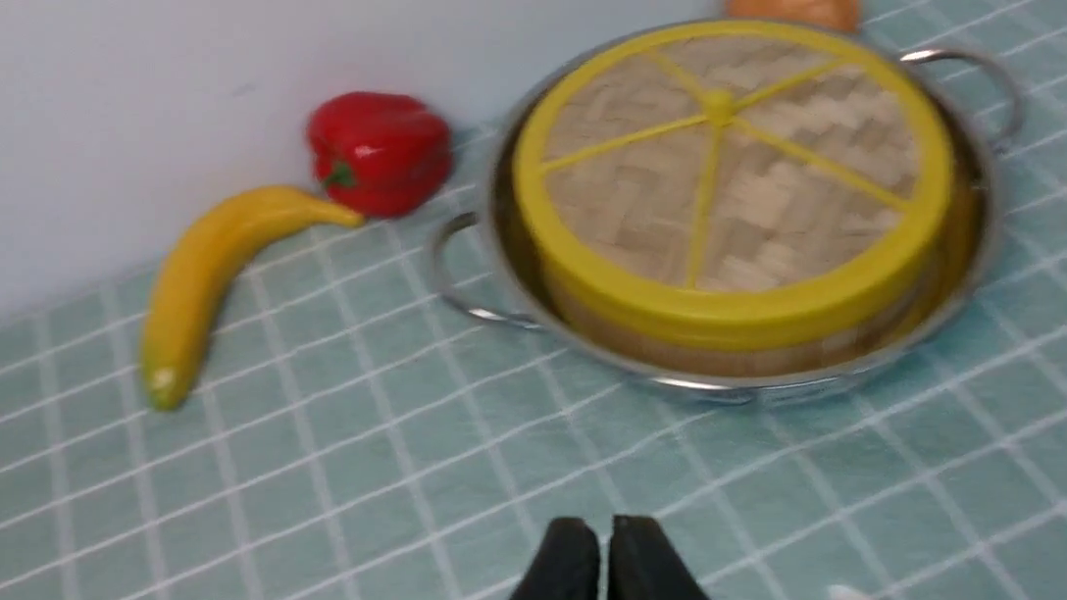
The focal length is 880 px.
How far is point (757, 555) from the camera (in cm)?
42.6
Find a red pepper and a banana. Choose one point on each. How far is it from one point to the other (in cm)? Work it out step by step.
Red pepper: pixel (380, 140), depth ≈ 54.5 cm
Banana: pixel (267, 214), depth ≈ 57.8 cm
Difference across the image ≈ 9.0 cm
Depth difference = 57.8 - 54.5 = 3.3 cm
Straight-line distance = sqrt(difference across the image^2 + depth difference^2) = sqrt(9.0^2 + 3.3^2) = 9.6 cm
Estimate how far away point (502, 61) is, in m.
0.60
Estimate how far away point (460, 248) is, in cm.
57.0
